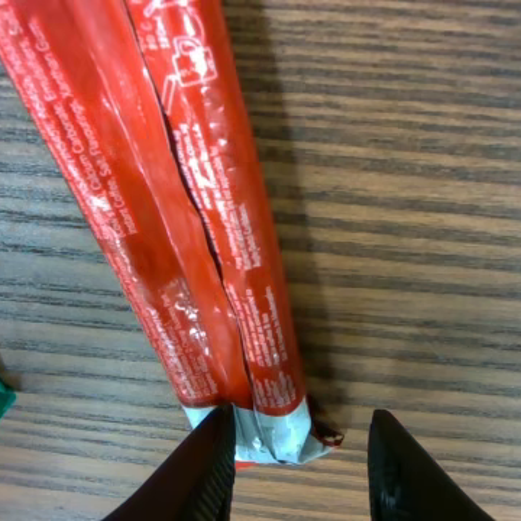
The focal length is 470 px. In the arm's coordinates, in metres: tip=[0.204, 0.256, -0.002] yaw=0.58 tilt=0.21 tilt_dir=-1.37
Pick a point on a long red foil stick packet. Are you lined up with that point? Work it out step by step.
Long red foil stick packet: pixel (207, 295)
Going straight down, the gripper lands at: (300, 426)
Gap right in the picture ≈ -0.017 m
Gap up in the picture ≈ 0.031 m
Picture right, in the arm's axes = (cos(yaw), sin(yaw)) = (cos(0.58), sin(0.58)) = (0.836, 0.548)
Picture up, in the arm's axes = (-sin(yaw), cos(yaw)) = (-0.548, 0.836)
Move = gap right × picture right + gap up × picture up = -0.017 × (0.836, 0.548) + 0.031 × (-0.548, 0.836) = (-0.031, 0.017) m
Target = tip + move = (0.204, 0.256) + (-0.031, 0.017) = (0.173, 0.273) m
Length of the move = √((-0.031)² + 0.017²) = 0.035 m
Lined up (within 0.02 m)? 0.035 ≥ 0.02, so no
